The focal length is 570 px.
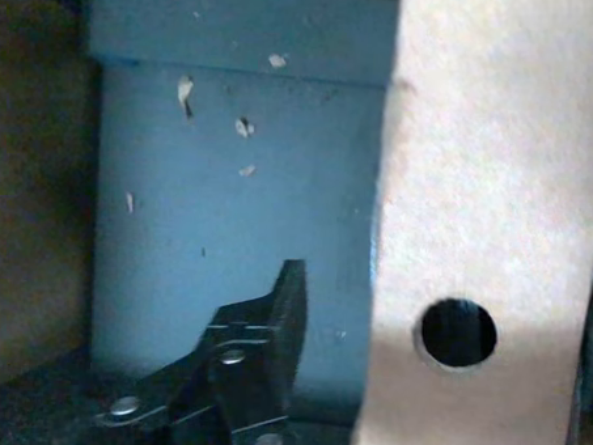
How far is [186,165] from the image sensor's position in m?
0.305

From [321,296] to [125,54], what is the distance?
0.149m

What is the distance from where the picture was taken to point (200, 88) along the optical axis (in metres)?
0.298

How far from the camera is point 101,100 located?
1.022ft

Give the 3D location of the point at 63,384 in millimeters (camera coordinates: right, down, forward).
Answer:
(-124, 88, 327)

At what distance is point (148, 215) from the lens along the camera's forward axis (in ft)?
1.023

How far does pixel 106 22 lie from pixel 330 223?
139 millimetres

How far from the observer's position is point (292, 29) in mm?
275

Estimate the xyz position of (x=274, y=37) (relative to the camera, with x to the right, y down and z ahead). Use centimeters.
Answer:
(-0.9, -8.6, 27.7)

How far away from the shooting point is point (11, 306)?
0.329 metres

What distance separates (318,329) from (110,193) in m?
0.127

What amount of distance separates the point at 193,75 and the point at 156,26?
2.6cm

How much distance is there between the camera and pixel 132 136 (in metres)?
0.308

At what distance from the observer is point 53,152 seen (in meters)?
0.346

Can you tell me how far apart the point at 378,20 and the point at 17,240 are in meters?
0.219

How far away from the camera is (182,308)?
0.315 meters

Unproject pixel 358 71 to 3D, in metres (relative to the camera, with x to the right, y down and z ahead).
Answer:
(0.030, -0.071, 0.274)

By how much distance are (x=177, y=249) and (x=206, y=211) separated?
26 millimetres
